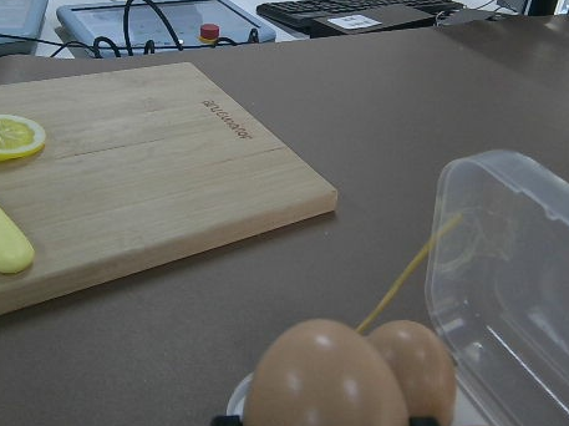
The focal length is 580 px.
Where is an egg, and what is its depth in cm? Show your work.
Location: (321, 379)
Endpoints: (253, 374), (394, 374)
Size in the image = 394 - 253 = 141 px
Actual size ≈ 3.8 cm
Distance from the camera = focal length × actual size / size in the image = 580 × 3.8 / 141 = 15.6 cm
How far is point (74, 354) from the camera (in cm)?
27.7
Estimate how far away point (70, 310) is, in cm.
30.0
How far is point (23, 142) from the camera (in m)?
0.39
